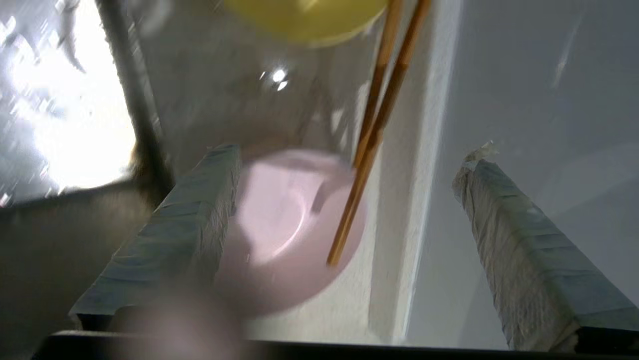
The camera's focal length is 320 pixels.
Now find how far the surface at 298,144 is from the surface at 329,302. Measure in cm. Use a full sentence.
The direct distance between the surface at 329,302 and the surface at 298,144 works out to 17.1 cm.
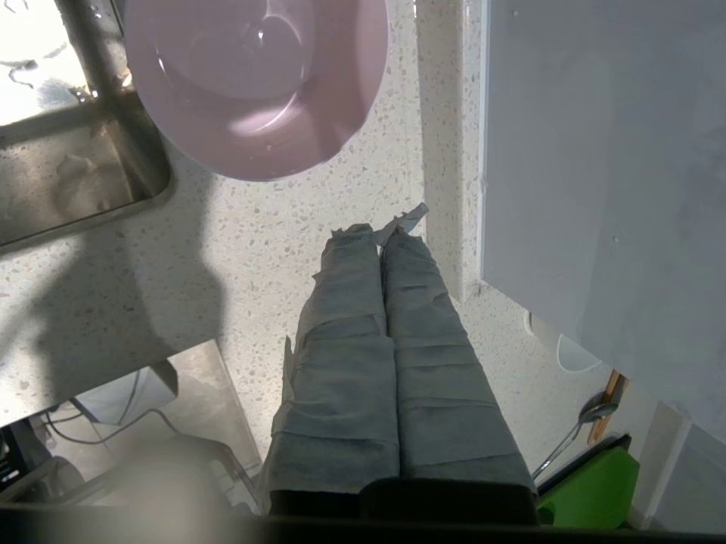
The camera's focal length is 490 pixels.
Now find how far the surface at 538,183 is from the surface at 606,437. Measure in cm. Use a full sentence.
The direct distance between the surface at 606,437 and the surface at 538,183 works out to 55.4 cm.
